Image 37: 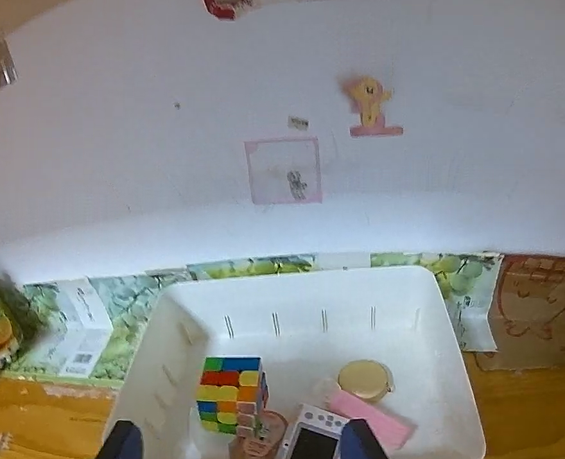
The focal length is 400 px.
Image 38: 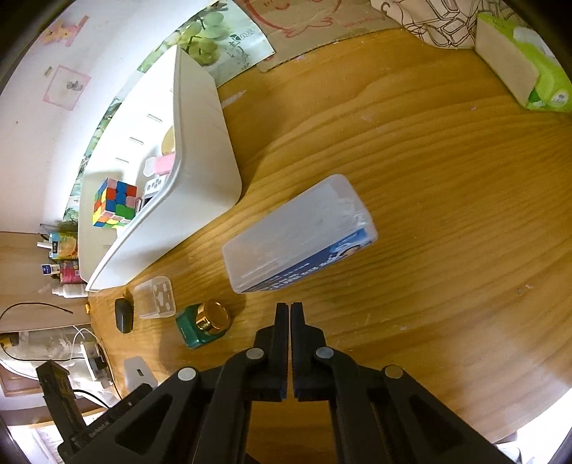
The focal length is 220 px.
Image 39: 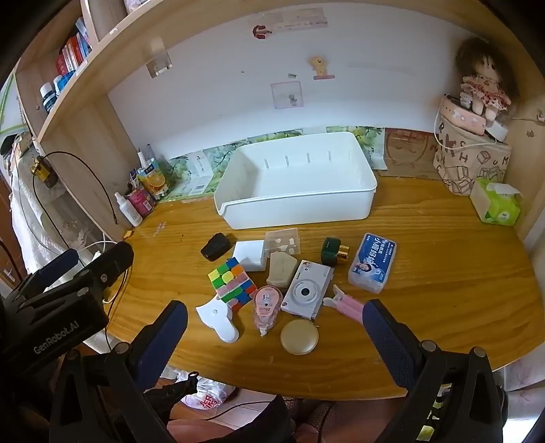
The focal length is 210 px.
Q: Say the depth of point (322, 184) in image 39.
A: 19.0 inches
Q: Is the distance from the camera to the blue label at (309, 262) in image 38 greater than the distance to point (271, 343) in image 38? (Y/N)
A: Y
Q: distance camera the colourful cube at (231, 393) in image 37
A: 12.7 inches
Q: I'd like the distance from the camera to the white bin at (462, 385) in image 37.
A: 11.4 inches
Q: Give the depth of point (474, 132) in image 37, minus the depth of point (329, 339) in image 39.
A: 3.0 inches
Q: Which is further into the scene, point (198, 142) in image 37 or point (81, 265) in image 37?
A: Point (81, 265) in image 37
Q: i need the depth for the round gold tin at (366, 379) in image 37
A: 15.1 inches
